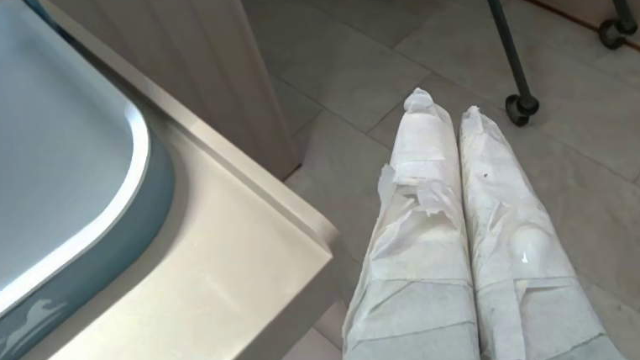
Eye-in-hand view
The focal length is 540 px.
Q: If you measured straight from the spot at <119, 170> to the spot at <109, 71> with a ruler, what would you get? No need to be exact.
A: 11 centimetres
Q: Tell me how far into the scene the spot at <24, 177> sits, measured from the camera. No need to be exact.
A: 56 centimetres
Q: From this vantage point, how far off is the spot at <109, 71>? No need to be exact.
A: 58 centimetres
Q: Find the distance between the spot at <330, 150> and the camera. No need to be exact.
A: 168 centimetres
Q: Assess if the spot at <119, 170> is at a larger distance from the camera than the spot at <614, 77>. Answer yes or no.
A: no
